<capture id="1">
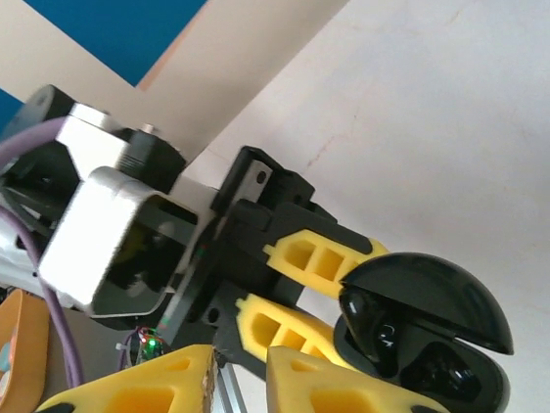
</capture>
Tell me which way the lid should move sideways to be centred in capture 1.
left
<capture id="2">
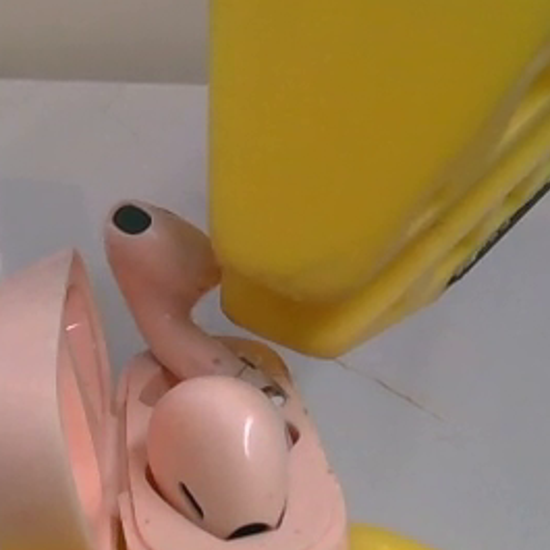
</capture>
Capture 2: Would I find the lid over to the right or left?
left
